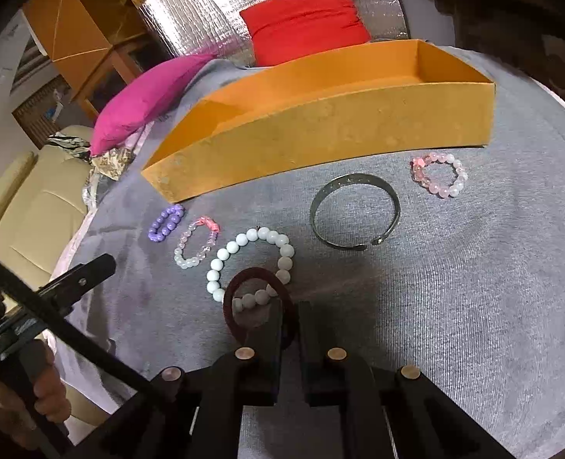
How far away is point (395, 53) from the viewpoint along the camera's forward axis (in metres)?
0.241

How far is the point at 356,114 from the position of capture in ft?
0.519

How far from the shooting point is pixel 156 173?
239 mm

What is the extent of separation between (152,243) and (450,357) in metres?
0.297

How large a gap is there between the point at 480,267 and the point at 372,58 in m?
0.310

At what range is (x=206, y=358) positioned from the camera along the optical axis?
13.8 centimetres

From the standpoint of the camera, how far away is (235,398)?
0.171 ft

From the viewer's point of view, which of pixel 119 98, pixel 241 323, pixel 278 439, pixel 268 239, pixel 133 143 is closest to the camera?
pixel 278 439

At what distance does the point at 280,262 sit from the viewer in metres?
0.152

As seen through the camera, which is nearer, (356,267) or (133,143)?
(356,267)

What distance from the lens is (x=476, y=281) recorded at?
0.321ft

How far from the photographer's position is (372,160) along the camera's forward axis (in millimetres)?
182

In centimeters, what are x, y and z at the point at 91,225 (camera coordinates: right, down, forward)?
(-47.2, -1.9, 44.7)

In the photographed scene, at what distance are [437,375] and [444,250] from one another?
71mm

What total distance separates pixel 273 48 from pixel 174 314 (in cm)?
82.9

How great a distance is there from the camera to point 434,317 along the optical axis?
3.91 inches

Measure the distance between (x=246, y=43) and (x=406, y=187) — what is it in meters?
1.018

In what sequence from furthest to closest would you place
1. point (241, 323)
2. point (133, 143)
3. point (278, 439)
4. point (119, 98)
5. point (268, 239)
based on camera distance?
point (133, 143)
point (119, 98)
point (268, 239)
point (241, 323)
point (278, 439)

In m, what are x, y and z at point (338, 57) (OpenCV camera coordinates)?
(0.078, -0.249, 0.269)

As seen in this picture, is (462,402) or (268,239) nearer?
(462,402)

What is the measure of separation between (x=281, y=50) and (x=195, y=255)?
752 millimetres

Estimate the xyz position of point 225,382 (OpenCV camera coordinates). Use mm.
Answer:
(-17, 44, 58)

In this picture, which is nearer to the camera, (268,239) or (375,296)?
(375,296)
